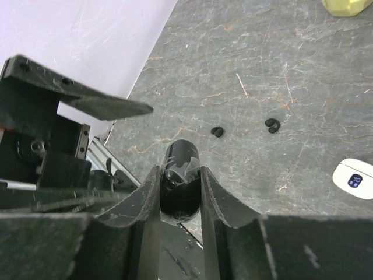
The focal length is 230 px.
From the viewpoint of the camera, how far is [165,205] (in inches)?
4.98

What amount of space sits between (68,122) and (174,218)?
184 mm

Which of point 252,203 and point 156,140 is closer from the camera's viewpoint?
point 252,203

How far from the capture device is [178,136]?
54.3 centimetres

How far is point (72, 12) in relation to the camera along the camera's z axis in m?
0.607

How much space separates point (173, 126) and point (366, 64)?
1.259ft

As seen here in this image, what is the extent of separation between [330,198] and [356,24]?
28.2cm

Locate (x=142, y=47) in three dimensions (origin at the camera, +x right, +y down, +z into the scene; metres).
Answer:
(-0.146, -0.317, 0.768)

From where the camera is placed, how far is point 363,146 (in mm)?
316

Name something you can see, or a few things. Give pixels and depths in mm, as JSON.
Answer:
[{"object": "glossy black charging case", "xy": [179, 166], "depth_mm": 131}]

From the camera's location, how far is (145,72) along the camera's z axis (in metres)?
0.706

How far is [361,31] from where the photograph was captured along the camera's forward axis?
35.8 cm

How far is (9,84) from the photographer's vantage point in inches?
7.51

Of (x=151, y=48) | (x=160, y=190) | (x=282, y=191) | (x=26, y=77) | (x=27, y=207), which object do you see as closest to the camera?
(x=160, y=190)

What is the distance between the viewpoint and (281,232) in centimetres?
3.3

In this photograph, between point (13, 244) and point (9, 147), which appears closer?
point (13, 244)

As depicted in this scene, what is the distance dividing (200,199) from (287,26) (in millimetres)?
449

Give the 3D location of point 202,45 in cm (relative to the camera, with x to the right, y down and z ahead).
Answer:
(4.5, -24.2, 57.8)
